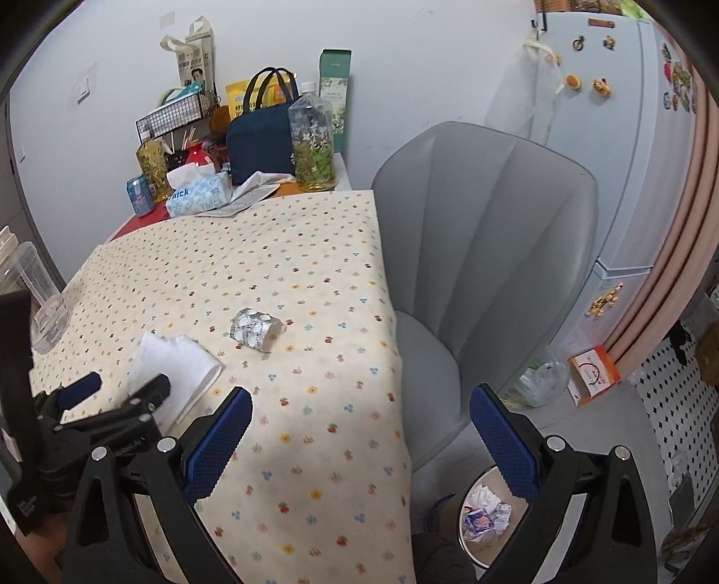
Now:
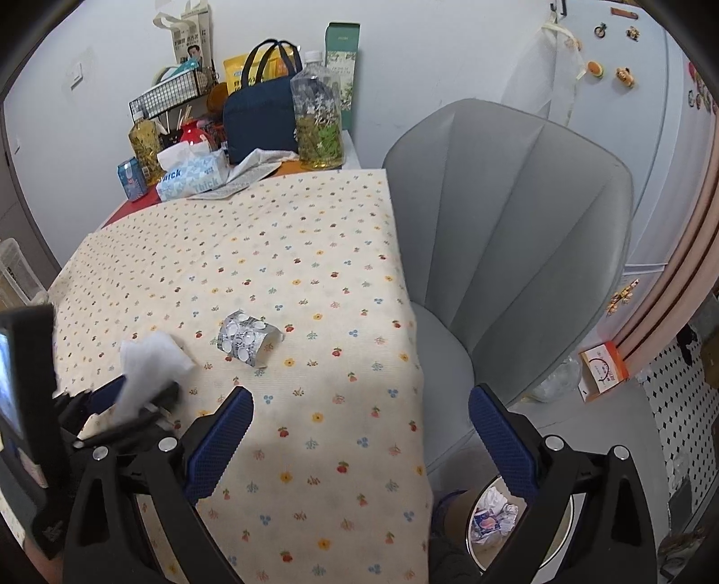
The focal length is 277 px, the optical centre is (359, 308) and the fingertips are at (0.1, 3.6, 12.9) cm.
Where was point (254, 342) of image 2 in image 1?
[262, 330]
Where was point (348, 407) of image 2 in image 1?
[338, 381]
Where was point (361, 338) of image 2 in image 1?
[349, 329]
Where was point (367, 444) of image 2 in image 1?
[354, 413]
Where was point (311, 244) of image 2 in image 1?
[307, 256]
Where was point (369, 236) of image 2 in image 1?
[356, 248]
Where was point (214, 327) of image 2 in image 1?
[225, 323]
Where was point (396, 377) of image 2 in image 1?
[377, 359]
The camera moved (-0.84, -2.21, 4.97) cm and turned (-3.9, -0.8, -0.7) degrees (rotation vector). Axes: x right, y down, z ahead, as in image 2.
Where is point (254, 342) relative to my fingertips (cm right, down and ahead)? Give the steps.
Match in image 1: (262, 330)
Lens distortion: small
Without the rotation = (262, 330) rotated by (3.9, 0.8, 0.7) degrees = (266, 310)
Parallax in y = 310 - 342 = -32 px
Pixels from centre = 310 - 308 = 2 px
Depth = (focal length * move down - pixels from centre * move ahead) / parallax = (277 * (-2.21) - 2 * 4.97) / (-32) = (-612.17 - 9.94) / (-32) = -622.11 / (-32) = 19.4 cm
Right of the camera: about -7.7 cm
Down from the camera: about 2.6 cm
From the fingertips = (right, down, depth) - fingertips = (-7.7, 2.6, 19.4) - (0.1, 3.6, 12.9) = (-7.8, -1.0, 6.5) cm
Would closing now pinch that exact spot? no
